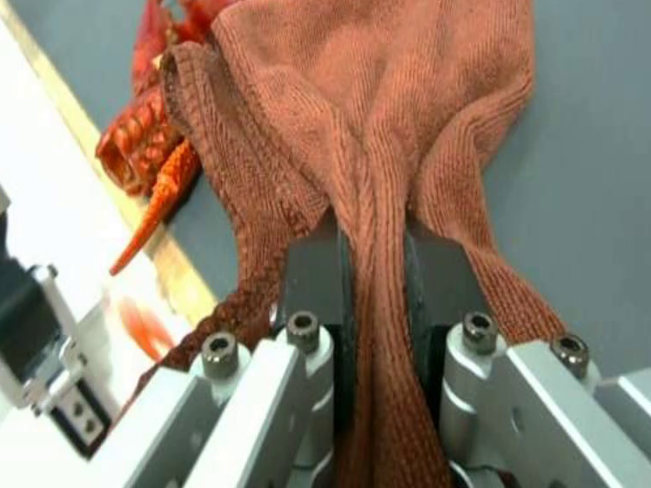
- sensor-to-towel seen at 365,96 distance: 0.155 metres.
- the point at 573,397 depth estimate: 0.065 metres.
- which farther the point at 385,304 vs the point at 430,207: The point at 430,207.
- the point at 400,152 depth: 0.134 metres.
